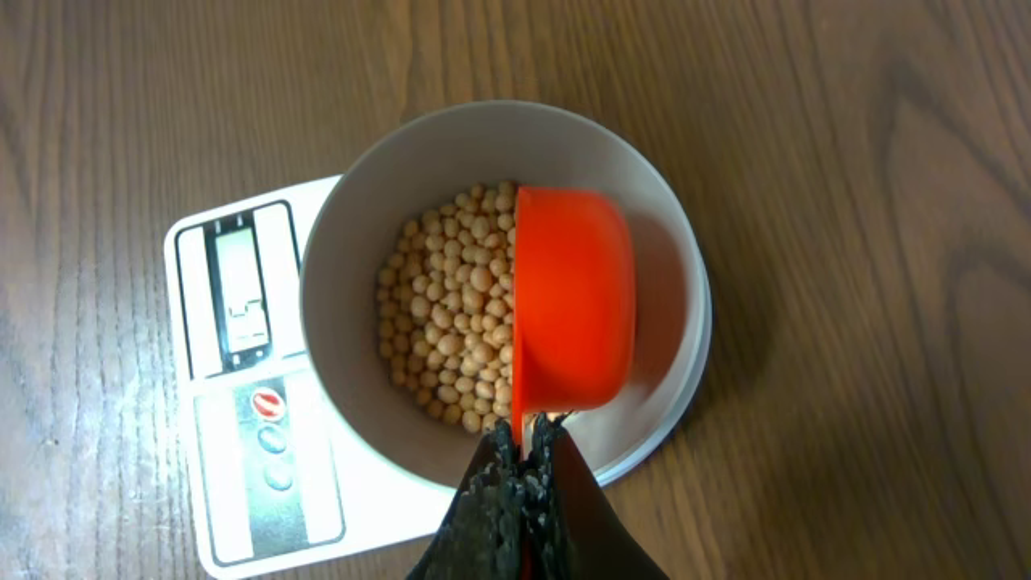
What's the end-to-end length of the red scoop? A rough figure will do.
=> 6 cm.
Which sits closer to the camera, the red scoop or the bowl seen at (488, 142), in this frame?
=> The red scoop.
